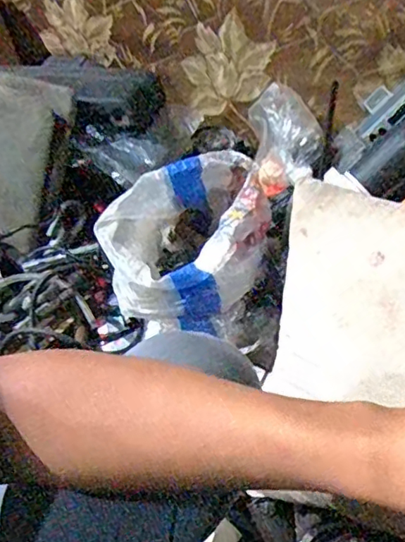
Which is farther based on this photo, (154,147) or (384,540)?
(154,147)

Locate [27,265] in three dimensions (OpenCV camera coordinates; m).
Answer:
(-0.260, -0.005, 0.801)

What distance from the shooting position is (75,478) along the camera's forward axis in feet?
1.016

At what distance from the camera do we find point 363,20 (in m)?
0.810

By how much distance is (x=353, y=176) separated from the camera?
81.0 centimetres

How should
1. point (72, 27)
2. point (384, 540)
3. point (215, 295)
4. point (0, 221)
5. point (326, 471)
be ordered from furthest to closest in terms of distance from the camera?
point (72, 27) > point (0, 221) > point (215, 295) > point (384, 540) > point (326, 471)

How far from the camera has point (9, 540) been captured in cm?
35.8

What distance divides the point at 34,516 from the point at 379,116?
0.712m

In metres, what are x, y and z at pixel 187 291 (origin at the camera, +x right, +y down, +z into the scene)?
(-0.021, 0.030, 0.723)

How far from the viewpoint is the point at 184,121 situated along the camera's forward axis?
2.932 feet

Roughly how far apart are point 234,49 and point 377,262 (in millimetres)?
488

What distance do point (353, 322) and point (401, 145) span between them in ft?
1.085

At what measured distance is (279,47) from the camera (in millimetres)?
872

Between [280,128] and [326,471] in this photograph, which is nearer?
[326,471]

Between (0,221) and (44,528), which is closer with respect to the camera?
(44,528)

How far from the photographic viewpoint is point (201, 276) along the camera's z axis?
71.5cm

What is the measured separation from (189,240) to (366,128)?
31.0cm

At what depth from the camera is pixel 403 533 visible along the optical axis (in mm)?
618

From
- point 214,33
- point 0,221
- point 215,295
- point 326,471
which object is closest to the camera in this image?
point 326,471

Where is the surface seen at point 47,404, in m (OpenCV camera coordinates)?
(-0.092, 0.080, 0.311)

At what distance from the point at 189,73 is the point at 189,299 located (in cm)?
45.2

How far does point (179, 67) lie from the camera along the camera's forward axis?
3.232ft

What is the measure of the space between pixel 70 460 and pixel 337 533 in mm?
462
